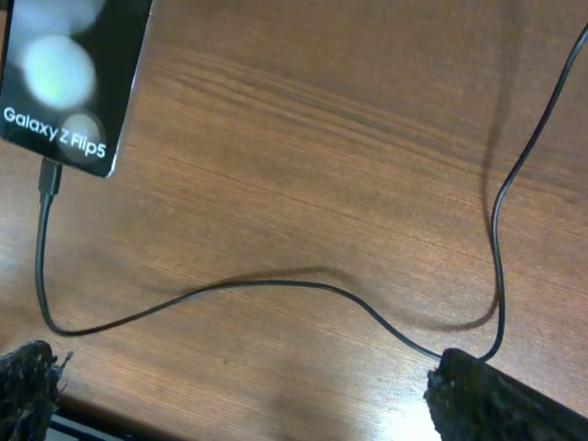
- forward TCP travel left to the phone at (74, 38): 13 cm
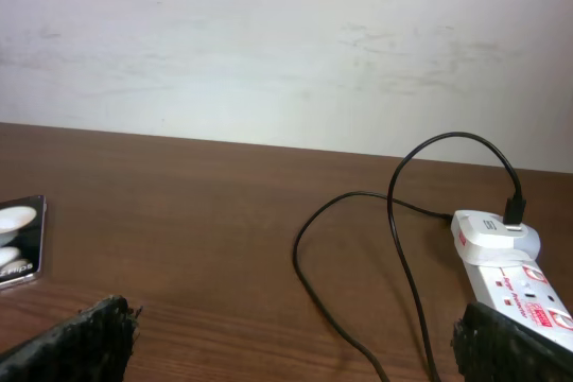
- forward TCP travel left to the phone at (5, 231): 25 cm
